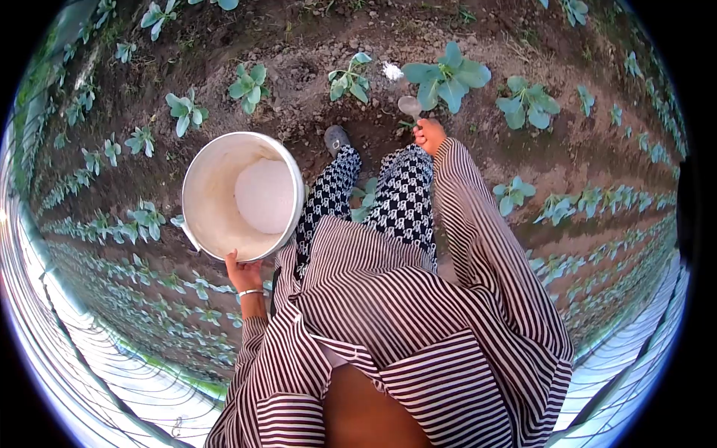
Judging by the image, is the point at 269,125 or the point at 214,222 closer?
the point at 214,222

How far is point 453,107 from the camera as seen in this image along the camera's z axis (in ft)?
2.557

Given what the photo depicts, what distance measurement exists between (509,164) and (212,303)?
8.475 ft

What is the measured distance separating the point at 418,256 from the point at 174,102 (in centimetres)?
119.9

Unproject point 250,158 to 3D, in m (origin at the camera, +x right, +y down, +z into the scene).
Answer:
(-0.290, -0.168, 0.646)

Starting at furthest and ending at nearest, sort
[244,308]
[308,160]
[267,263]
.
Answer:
[308,160] → [267,263] → [244,308]

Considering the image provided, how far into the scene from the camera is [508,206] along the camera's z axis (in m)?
1.075

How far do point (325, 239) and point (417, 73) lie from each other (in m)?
0.717

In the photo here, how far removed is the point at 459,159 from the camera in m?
0.406

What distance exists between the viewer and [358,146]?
3.646 feet

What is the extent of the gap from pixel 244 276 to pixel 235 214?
340mm

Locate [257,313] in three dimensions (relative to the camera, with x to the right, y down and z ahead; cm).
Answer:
(-19.0, 21.5, 43.3)

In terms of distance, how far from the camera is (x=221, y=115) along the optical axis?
937 millimetres

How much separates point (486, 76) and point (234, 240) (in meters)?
1.053

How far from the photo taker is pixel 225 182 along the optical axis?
2.093ft

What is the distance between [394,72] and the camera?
74.1cm

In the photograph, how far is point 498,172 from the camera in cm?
103.6

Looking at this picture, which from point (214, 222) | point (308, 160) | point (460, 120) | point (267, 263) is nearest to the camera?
point (214, 222)

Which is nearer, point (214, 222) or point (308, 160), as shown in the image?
point (214, 222)

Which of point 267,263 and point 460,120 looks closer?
point 267,263

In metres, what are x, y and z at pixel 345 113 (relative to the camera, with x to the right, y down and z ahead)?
(-0.001, -0.463, 0.989)

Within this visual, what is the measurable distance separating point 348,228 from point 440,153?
256 millimetres

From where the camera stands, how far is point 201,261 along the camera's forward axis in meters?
1.539
